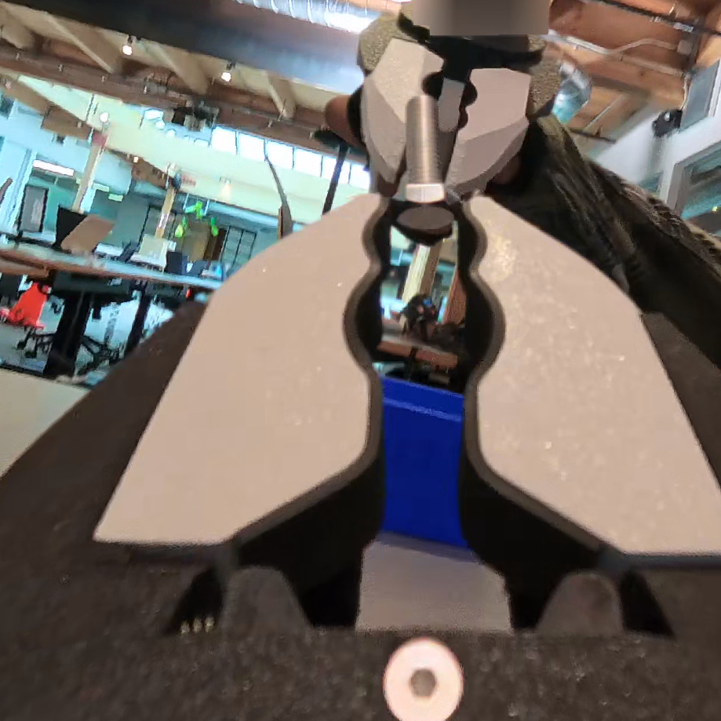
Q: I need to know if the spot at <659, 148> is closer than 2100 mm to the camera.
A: No.
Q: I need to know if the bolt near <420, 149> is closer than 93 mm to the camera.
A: No.
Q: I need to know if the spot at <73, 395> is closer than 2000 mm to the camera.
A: Yes.
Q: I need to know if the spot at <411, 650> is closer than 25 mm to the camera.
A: No.
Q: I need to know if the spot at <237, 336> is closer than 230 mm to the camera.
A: Yes.
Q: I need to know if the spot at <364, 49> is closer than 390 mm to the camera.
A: Yes.
